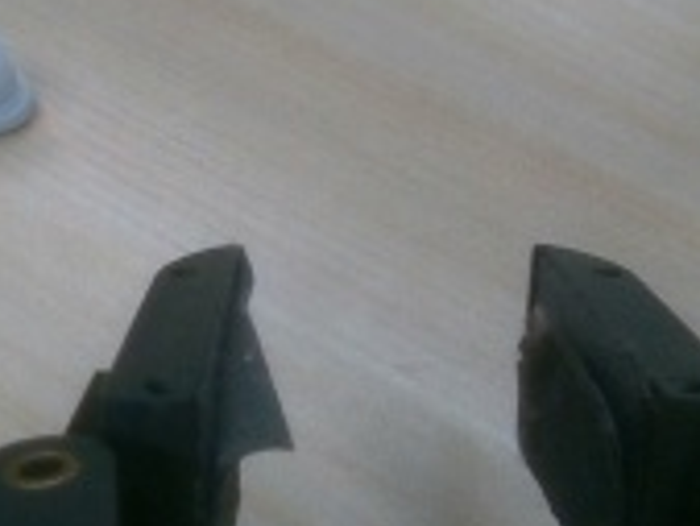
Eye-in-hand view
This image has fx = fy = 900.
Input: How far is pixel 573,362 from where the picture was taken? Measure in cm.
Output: ~8.6 cm
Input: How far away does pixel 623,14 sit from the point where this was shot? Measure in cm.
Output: ~17.1 cm
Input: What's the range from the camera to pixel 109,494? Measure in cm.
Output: ~6.4 cm
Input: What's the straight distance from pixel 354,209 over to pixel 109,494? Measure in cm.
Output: ~9.4 cm
